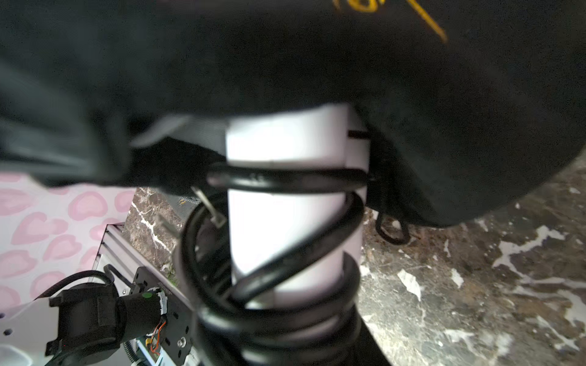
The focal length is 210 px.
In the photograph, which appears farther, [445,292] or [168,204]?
[168,204]

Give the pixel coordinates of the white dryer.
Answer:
[285,228]

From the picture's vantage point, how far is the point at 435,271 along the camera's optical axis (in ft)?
0.642

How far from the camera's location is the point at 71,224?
1.604 feet

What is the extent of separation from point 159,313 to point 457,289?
0.420 m

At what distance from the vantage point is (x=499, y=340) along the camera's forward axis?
0.549ft

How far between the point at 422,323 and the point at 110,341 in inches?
14.99

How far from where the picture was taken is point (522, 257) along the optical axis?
0.170m

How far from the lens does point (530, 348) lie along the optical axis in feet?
0.521

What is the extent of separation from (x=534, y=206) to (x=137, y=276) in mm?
593

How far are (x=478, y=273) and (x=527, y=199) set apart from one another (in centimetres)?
7.3

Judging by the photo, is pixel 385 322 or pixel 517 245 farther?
pixel 385 322

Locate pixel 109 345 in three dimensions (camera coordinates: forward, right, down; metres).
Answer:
(0.275, -0.245, 0.203)

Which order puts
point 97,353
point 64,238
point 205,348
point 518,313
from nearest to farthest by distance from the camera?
point 205,348 < point 518,313 < point 97,353 < point 64,238

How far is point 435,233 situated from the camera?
201mm

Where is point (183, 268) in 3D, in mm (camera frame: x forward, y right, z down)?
(61, -32, 23)

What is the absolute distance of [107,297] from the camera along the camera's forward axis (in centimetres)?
29.2

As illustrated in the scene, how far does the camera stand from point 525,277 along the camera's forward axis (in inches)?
6.58
